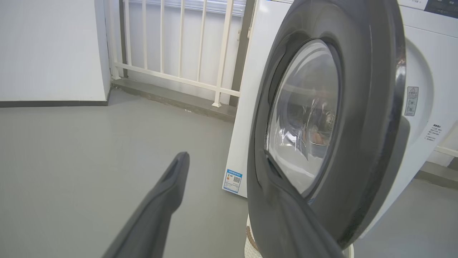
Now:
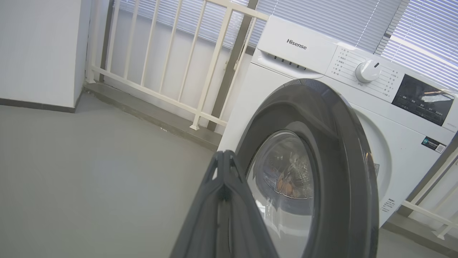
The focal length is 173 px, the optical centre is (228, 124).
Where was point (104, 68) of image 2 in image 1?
[126, 62]
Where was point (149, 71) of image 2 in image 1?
[166, 57]
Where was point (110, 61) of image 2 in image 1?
[130, 55]
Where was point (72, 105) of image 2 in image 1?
[104, 98]
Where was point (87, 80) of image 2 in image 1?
[113, 77]
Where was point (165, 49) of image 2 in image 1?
[177, 32]
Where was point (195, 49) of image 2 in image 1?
[206, 25]
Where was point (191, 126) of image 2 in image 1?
[213, 104]
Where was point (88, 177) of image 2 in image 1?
[126, 154]
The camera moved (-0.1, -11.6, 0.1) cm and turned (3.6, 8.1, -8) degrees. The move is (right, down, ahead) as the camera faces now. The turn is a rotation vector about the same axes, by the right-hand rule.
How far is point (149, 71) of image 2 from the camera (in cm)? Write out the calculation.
Same point in image 1: (166, 57)
Lens distortion: small
Without the rotation = (166, 57) rotated by (-3.6, -8.1, 8) degrees = (149, 56)
Parallax in y = 56 - 71 = -15 px
Pixels from centre = 56 - 124 = -68 px
Depth = (focal length · move down - pixels from centre · move ahead) / parallax = (173 · (-11.6) - (-68) · 0.1) / (-15) = (-2006.8 - (-6.8)) / (-15) = -2000 / (-15) = 133.3 cm
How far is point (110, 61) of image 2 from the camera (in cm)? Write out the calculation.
Same point in image 1: (130, 55)
Lens distortion: small
Without the rotation = (130, 55) rotated by (-3.6, -8.1, 8) degrees = (109, 46)
Parallax in y = 46 - 61 = -15 px
Pixels from centre = 46 - 124 = -78 px
Depth = (focal length · move down - pixels from centre · move ahead) / parallax = (173 · (-11.6) - (-78) · 0.1) / (-15) = (-2006.8 - (-7.8)) / (-15) = -1999 / (-15) = 133.3 cm
